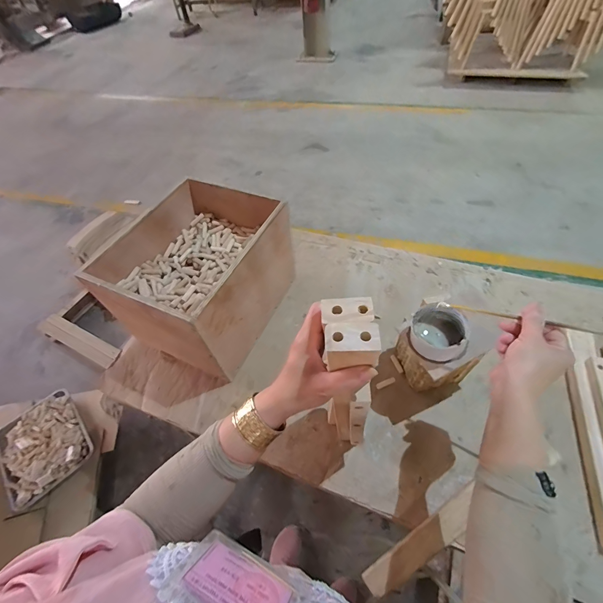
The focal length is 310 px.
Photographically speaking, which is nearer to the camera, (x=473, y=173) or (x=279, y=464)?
(x=279, y=464)

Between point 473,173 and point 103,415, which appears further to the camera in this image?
point 473,173

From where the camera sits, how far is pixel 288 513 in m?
1.228

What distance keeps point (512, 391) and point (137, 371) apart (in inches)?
27.51

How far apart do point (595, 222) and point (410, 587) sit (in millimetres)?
2375

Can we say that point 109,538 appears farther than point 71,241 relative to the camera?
No

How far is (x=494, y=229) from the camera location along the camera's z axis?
6.684 feet

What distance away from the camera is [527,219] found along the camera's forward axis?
209.4 cm

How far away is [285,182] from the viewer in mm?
2588

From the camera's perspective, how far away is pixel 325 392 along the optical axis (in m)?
0.299

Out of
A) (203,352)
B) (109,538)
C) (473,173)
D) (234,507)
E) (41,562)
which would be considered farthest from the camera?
(473,173)

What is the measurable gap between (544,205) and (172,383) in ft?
8.738

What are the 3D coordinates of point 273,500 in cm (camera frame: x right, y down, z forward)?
(-11.6, 82.5, 127.6)

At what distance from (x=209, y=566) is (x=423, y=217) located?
89.73 inches

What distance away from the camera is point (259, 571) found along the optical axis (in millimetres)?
262

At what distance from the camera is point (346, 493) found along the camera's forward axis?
525mm

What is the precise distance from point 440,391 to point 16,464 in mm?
1680

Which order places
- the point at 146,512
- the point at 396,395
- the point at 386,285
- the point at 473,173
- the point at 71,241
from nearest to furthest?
1. the point at 146,512
2. the point at 396,395
3. the point at 386,285
4. the point at 71,241
5. the point at 473,173

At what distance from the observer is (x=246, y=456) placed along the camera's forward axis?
0.341 metres

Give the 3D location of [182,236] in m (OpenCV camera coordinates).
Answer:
(-0.284, -0.154, 0.735)

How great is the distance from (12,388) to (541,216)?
11.671 ft

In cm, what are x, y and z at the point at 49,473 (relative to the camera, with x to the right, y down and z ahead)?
(-99.4, 67.7, 121.4)

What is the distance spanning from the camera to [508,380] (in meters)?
0.353
